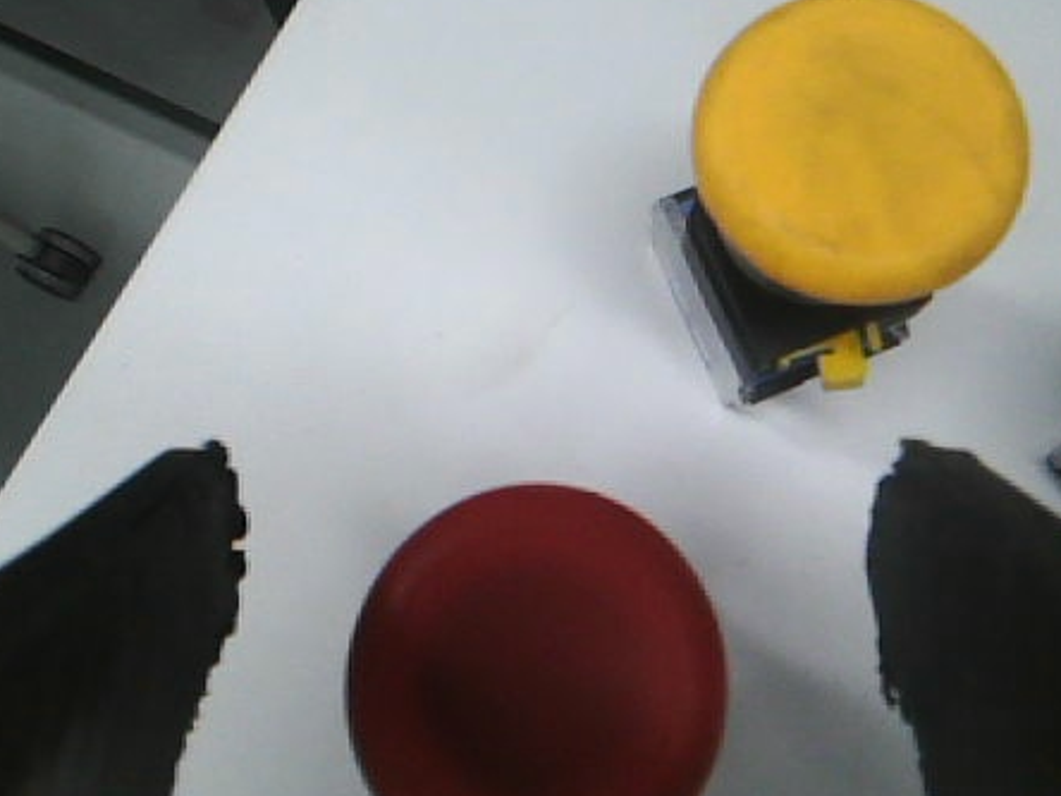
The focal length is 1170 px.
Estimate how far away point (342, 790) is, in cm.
18.4
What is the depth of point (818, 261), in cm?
12.9
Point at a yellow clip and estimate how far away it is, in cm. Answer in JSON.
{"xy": [839, 366], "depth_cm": 16.5}
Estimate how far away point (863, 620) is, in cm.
18.9
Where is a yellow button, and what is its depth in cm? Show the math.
Location: (861, 139)
Edge pixels: (694, 147), (1026, 147)
Span in pixels = 1026 - 694 = 332 px
Real span ~ 3.7 cm
Distance from the camera = focal length * real span / span in pixels = 1170 * 3.7 / 332 = 13.0 cm
